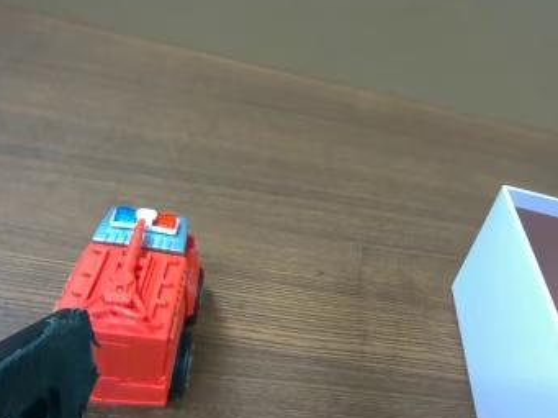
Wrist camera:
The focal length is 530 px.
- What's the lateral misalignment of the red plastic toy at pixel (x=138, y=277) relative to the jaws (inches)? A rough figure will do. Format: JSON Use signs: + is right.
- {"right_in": -3}
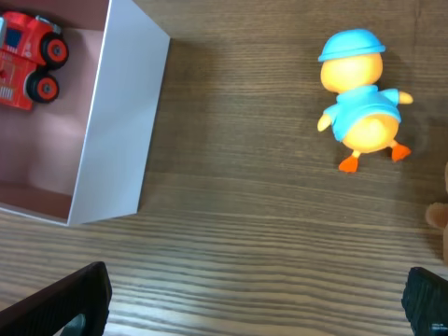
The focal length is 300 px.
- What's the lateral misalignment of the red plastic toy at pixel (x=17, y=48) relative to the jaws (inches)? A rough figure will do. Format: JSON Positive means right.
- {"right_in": -9}
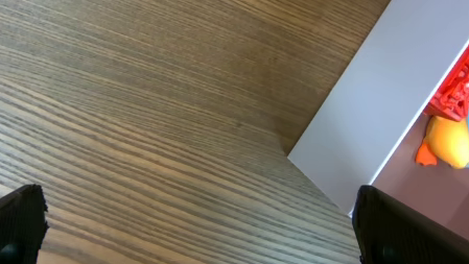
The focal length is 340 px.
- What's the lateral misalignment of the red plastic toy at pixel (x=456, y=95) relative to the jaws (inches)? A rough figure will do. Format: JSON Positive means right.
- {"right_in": 7}
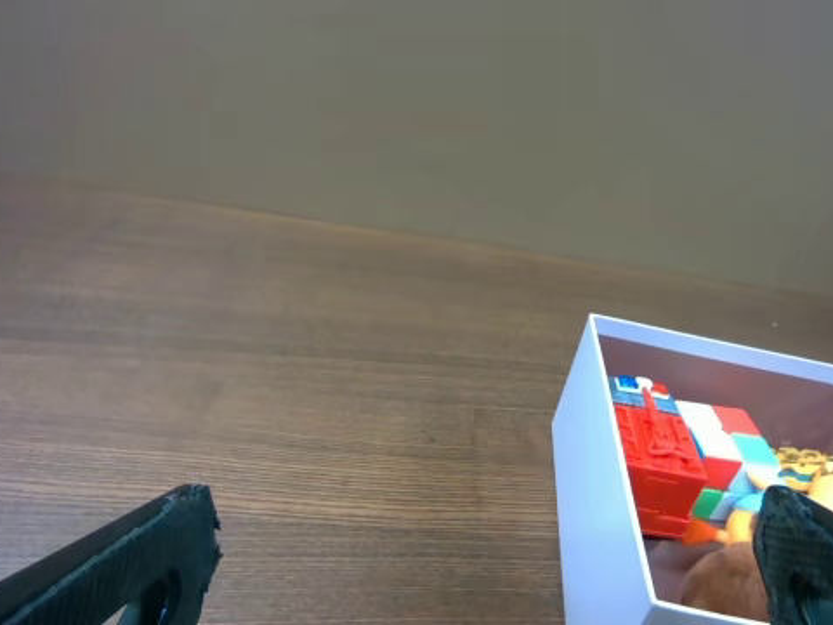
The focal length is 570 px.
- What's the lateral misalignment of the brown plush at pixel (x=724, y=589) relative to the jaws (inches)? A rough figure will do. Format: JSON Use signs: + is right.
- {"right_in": 4}
